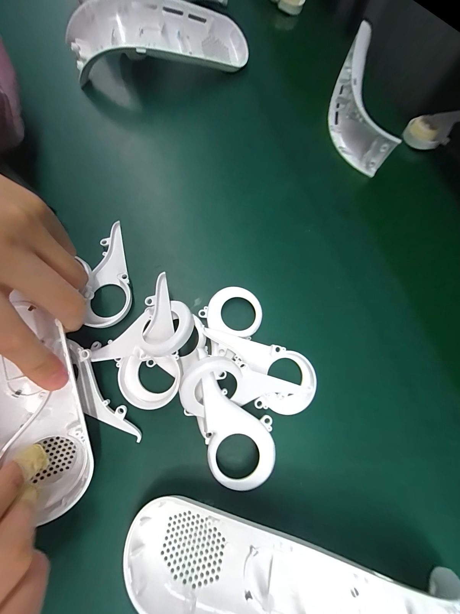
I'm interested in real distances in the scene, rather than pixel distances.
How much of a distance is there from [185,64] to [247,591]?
1.494ft

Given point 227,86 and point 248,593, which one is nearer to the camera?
point 248,593

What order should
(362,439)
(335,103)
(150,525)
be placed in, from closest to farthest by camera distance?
(150,525), (362,439), (335,103)

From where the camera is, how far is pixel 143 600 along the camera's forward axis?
12.3cm

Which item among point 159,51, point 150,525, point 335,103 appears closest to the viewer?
point 150,525

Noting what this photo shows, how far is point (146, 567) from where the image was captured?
0.14 meters

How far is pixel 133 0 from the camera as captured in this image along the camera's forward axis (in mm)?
236

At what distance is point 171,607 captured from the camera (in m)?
0.12

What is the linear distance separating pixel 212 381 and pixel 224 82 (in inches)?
14.22

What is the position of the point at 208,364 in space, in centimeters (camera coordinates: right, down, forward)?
(-1.4, 3.7, 14.9)

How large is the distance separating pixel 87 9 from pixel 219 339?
1.186 ft

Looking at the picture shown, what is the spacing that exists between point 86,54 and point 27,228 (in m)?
0.27

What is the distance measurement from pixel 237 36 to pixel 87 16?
0.17 m

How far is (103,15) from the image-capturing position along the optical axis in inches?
9.51

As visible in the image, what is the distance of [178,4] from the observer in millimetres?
249

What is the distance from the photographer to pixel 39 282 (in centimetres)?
12.6

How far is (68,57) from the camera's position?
0.45m

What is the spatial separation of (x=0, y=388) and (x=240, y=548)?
0.17 meters

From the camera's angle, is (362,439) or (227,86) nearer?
(362,439)

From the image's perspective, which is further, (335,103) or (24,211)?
(335,103)

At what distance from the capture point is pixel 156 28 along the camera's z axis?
0.858ft

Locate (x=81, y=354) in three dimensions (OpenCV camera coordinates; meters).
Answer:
(-0.099, 0.032, 0.155)

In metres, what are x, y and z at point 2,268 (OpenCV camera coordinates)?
(-0.111, -0.019, 0.113)
